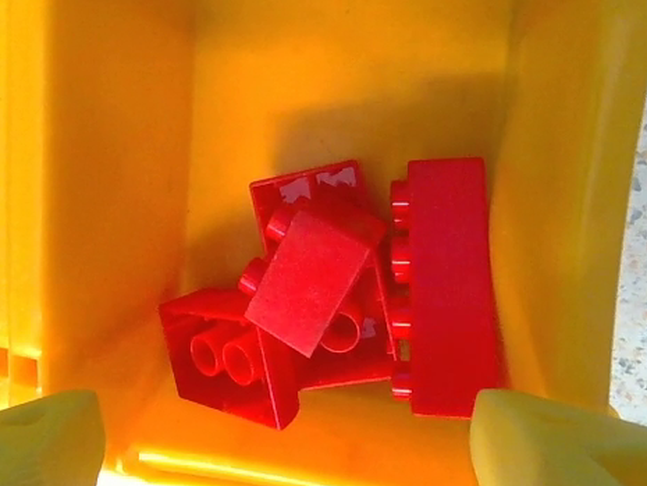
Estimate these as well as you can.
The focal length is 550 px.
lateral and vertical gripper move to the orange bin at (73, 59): Left: 4.6 cm, then up: 5.0 cm.
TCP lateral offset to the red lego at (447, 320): Right: 3.9 cm.
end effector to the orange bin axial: 5.1 cm.
